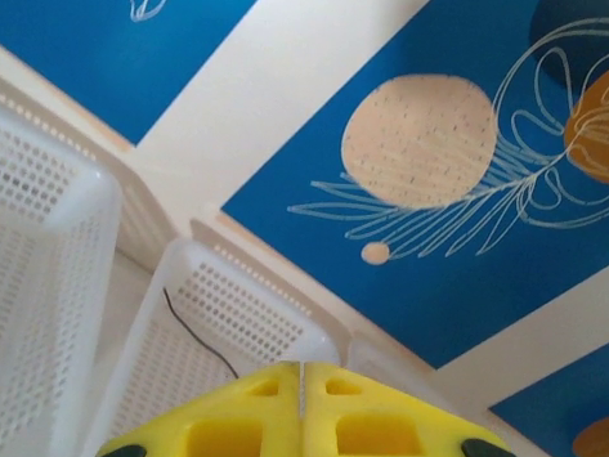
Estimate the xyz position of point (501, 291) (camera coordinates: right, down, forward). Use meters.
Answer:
(0.264, 0.084, 0.686)

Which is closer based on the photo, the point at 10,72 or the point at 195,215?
the point at 10,72

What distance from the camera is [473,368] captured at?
0.772 meters

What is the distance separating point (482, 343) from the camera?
74.2cm

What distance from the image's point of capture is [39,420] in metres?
0.377

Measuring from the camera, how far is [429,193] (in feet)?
1.985

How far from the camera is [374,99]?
54.1 centimetres

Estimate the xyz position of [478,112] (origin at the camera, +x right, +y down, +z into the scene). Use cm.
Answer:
(18.9, -12.6, 54.6)

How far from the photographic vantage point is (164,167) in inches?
23.52

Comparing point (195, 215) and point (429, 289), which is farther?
point (429, 289)

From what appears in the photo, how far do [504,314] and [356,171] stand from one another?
30.8 cm

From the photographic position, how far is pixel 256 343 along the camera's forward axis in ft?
2.159

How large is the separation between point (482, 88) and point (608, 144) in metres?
0.164

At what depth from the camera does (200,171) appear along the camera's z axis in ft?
1.966

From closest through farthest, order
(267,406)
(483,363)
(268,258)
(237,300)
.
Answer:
1. (267,406)
2. (237,300)
3. (268,258)
4. (483,363)

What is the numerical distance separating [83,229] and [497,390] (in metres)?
0.645

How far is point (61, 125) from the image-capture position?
57.0cm

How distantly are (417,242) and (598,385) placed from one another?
398 mm

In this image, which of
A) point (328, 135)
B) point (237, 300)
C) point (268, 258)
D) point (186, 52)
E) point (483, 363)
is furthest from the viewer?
point (483, 363)

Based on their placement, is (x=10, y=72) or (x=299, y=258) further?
(x=299, y=258)

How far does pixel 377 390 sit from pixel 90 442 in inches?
13.87

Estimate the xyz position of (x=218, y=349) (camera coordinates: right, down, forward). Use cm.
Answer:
(-10.9, 15.2, 64.7)

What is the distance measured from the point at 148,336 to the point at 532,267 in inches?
19.13
